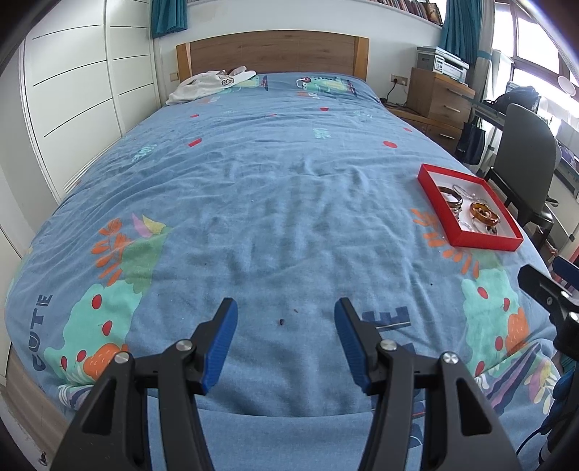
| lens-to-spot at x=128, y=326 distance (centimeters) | 20.4 |
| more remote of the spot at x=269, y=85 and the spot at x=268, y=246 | spot at x=269, y=85 |
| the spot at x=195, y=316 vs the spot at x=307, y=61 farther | spot at x=307, y=61 |
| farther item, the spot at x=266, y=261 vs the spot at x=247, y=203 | spot at x=247, y=203 |
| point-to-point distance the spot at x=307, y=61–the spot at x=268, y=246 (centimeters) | 178.8 |
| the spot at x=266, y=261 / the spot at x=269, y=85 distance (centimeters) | 134.8 |
